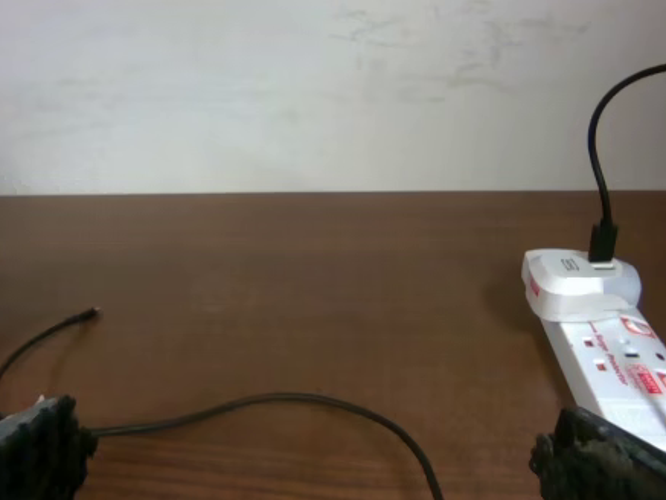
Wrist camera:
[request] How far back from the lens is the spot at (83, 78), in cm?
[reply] In camera coordinates, the spot at (83, 78) has a depth of 58 cm.
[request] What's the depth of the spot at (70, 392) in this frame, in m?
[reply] Measured from the camera, the spot at (70, 392) is 0.34 m away.
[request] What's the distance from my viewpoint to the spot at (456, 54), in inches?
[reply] The depth of the spot at (456, 54) is 21 in.
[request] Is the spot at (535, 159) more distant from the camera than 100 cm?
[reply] no
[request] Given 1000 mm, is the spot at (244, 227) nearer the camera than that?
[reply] yes
